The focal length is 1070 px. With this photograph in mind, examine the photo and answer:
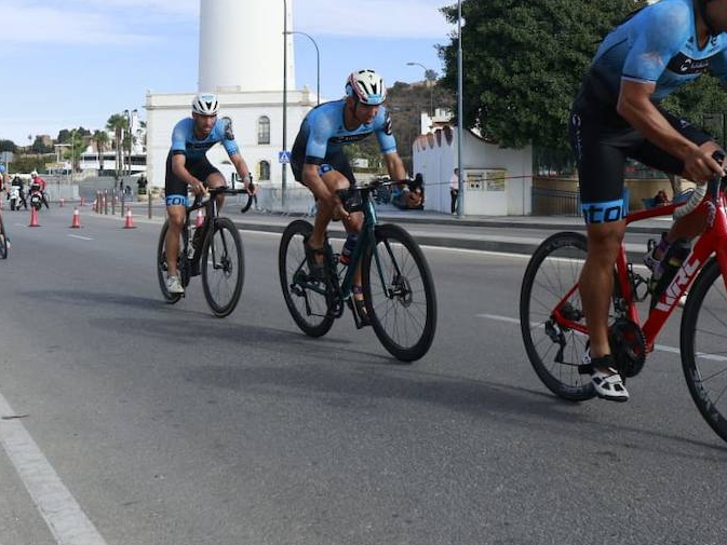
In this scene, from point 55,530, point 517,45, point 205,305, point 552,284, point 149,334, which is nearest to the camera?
point 55,530

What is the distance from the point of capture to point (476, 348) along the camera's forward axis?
702cm

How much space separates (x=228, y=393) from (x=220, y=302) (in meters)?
3.04

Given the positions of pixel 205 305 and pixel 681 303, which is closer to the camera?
pixel 681 303

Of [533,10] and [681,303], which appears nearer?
[681,303]

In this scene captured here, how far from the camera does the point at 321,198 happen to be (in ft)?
21.7

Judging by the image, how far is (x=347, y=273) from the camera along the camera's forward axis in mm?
6755

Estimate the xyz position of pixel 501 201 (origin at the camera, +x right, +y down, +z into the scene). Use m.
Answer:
(5.67, -2.96, 44.38)

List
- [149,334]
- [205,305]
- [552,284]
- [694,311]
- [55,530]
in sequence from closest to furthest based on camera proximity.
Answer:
[55,530]
[694,311]
[552,284]
[149,334]
[205,305]

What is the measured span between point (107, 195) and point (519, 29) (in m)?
37.6

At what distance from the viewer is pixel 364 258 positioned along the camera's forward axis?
21.6 feet

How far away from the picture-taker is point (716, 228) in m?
4.22

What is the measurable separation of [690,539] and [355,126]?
382cm

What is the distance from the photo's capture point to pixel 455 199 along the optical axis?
42.5 meters

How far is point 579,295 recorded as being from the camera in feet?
16.0

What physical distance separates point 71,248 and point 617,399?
14778mm

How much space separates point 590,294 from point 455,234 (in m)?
19.1

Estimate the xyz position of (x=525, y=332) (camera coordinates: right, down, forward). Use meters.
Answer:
(0.83, 0.31, 5.62)

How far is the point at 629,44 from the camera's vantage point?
4.42m

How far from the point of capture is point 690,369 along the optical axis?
14.6ft

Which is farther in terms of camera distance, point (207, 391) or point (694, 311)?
point (207, 391)

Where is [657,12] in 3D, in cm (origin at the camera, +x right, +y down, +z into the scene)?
(115, -102, 420)

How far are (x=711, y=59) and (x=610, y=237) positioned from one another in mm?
835
